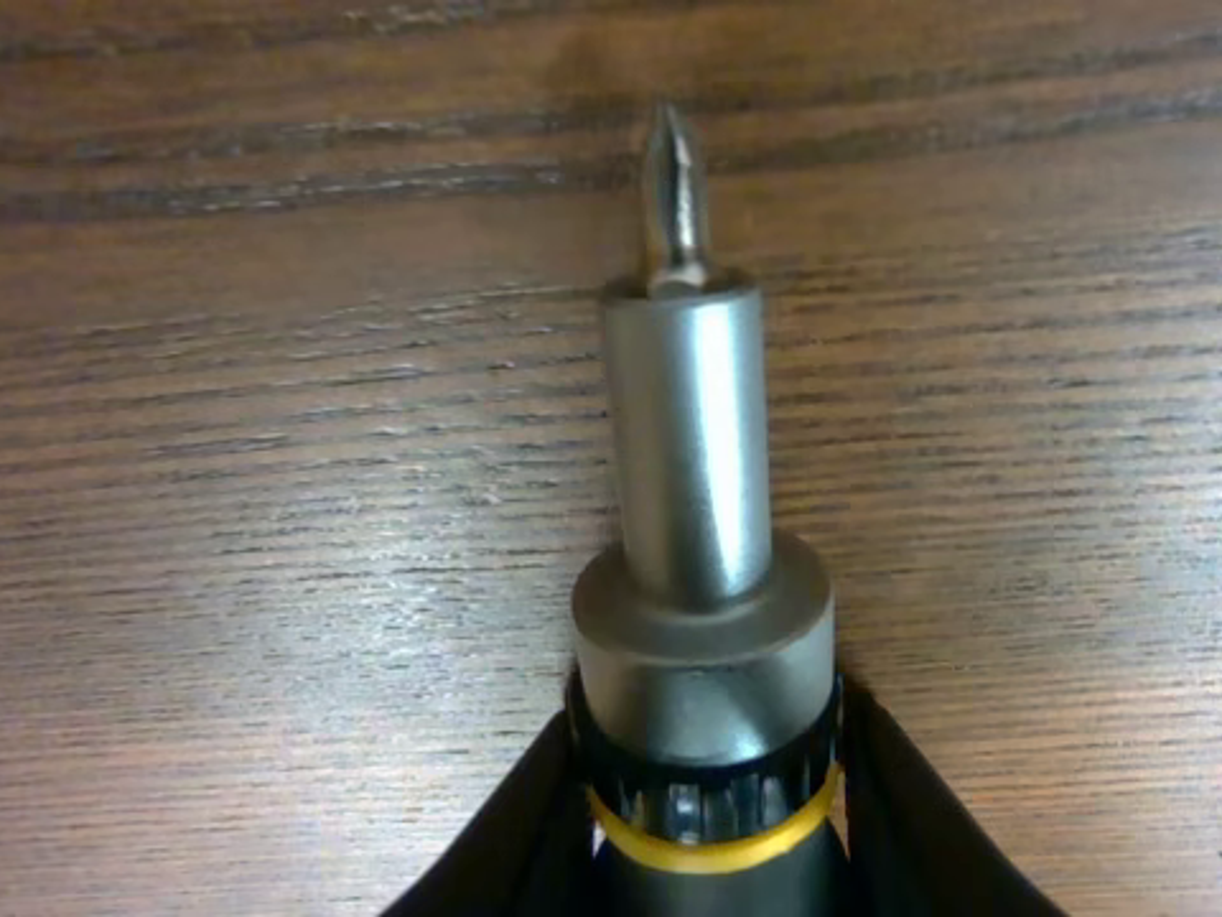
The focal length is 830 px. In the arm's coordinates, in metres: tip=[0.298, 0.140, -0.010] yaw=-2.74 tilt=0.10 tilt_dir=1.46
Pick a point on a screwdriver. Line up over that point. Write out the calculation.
Screwdriver: pixel (691, 459)
Where the gripper would land: (722, 738)
Offset right in the image ≈ -0.002 m
Offset up in the image ≈ 0.044 m
Image right, in the arm's axes = (cos(yaw), sin(yaw)) = (cos(-2.74), sin(-2.74)) = (-0.920, -0.391)
Image up, in the arm's axes = (-sin(yaw), cos(yaw)) = (0.391, -0.920)
Move = offset right * image right + offset up * image up = -0.002 * (-0.920, -0.391) + 0.044 * (0.391, -0.920) = (0.019, -0.040) m
Goal = tip + move = (0.298, 0.140) + (0.019, -0.040) = (0.317, 0.100) m
Distance to move = sqrt(0.019^2 + (-0.040)^2) = 0.044 m
Lined up already (within 0.02 m)? 0.044 >= 0.02, so no
